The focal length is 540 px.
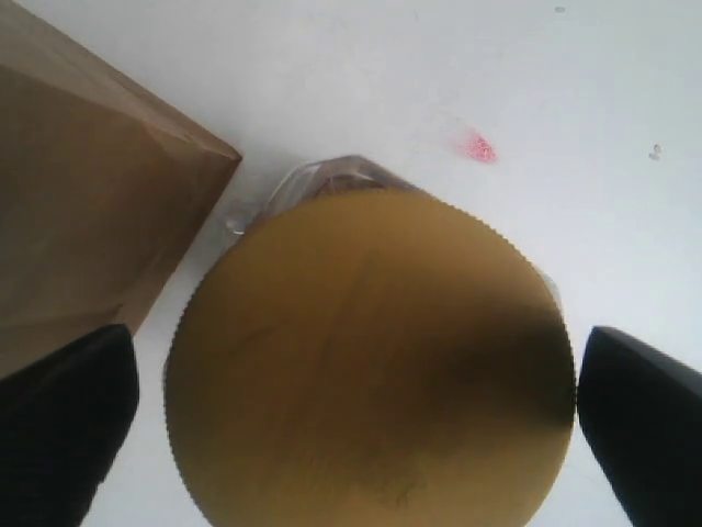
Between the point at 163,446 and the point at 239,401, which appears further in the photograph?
the point at 163,446

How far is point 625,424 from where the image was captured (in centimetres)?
10.3

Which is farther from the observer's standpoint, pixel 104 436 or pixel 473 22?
pixel 473 22

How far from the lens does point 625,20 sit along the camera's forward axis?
272 mm

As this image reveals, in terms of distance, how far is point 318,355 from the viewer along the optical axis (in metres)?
0.122

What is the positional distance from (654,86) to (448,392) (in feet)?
0.753

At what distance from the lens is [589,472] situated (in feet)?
0.942

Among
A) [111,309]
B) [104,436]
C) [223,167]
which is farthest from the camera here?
[223,167]

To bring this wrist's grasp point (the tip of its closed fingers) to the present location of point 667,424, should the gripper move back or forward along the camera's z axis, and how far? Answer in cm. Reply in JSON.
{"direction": "back", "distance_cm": 2.9}

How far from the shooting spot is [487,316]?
122 millimetres

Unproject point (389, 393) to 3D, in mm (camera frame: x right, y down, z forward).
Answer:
(9, 34, 122)

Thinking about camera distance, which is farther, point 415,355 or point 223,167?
point 223,167

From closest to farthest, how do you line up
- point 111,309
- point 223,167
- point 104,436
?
point 104,436
point 111,309
point 223,167

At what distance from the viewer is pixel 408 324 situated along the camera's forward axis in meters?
0.122

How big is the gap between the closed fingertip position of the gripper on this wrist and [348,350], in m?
0.010

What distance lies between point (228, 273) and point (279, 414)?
34mm

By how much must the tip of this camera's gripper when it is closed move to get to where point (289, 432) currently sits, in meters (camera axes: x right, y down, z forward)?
(-0.015, 0.009, 0.002)

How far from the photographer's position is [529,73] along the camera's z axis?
27.4 centimetres

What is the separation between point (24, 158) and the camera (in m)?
0.110

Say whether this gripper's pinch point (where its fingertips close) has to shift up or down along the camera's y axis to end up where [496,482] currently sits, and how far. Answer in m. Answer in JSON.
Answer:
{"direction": "down", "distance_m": 0.021}

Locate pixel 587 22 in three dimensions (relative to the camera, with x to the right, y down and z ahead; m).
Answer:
(0.119, -0.109, 0.272)

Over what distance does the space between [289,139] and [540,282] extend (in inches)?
7.17

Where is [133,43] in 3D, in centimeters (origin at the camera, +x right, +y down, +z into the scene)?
(-10.9, -10.0, 27.4)

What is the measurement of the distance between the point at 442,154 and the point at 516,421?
17.6 centimetres

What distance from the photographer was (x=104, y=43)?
27.4cm

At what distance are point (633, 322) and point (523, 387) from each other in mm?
192

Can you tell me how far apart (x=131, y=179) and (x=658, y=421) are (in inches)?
5.77
